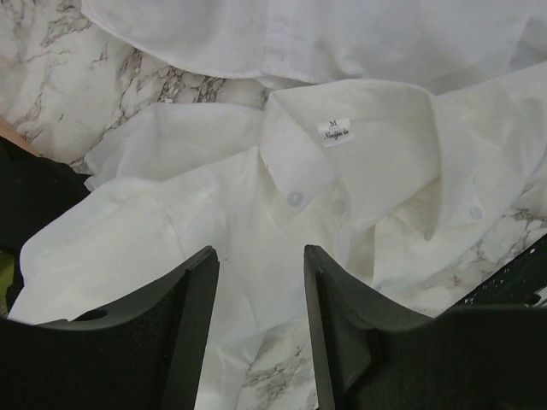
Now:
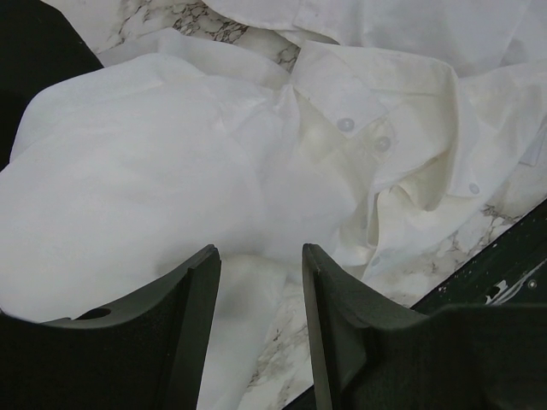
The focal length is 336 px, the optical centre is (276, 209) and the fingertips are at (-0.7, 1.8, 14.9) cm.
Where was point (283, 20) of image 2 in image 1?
[253, 69]
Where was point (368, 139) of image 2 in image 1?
[326, 201]
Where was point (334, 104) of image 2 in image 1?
[286, 174]
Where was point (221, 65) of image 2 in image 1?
[202, 128]
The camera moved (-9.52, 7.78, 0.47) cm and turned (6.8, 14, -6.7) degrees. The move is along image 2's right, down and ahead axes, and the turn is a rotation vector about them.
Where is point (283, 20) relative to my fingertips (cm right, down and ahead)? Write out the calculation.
Match in image 1: (253, 69)
Lens distortion: small
Without the rotation = (253, 69) rotated by (-6.8, -14, 6.7) degrees = (185, 103)
Disparity in x = 185 - 283 = -98 px
Pixels from centre = 185 - 276 = -91 px
Depth = (focal length · move right - pixels from centre · move ahead) / disparity = (336 · (-9.52) - (-91) · 0.47) / (-98) = (-3198.72 - (-42.77)) / (-98) = -3155.95 / (-98) = 32.2 cm
Right of the camera ≈ 0.6 cm
Down from the camera ≈ -18.3 cm
Offset = (right, down, depth) - fingertips = (0.6, -18.3, 32.2) - (-0.7, 1.8, 14.9) = (1.3, -20.1, 17.3) cm
Would closing now pinch that exact spot? no
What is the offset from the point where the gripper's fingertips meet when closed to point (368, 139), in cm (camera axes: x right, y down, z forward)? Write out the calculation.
Match in image 1: (326, 201)
Lens distortion: small
Without the rotation = (326, 201) rotated by (-6.8, -14, 6.7) degrees = (242, 242)
Disparity in x = 242 - 368 = -126 px
Pixels from centre = 242 - 276 = -34 px
Depth = (focal length · move right - pixels from centre · move ahead) / disparity = (336 · (-9.52) - (-34) · 0.47) / (-126) = (-3198.72 - (-15.98)) / (-126) = -3182.74 / (-126) = 25.3 cm
Right of the camera = (x - centre x) · depth / focal length = (368 - 276) · 25.3 / 336 = 6.9 cm
Down from the camera = (y - centre y) · depth / focal length = (139 - 209) · 25.3 / 336 = -5.3 cm
Offset = (right, down, depth) - fingertips = (6.9, -5.3, 25.3) - (-0.7, 1.8, 14.9) = (7.6, -7.1, 10.4) cm
Would closing now pinch that exact spot? no
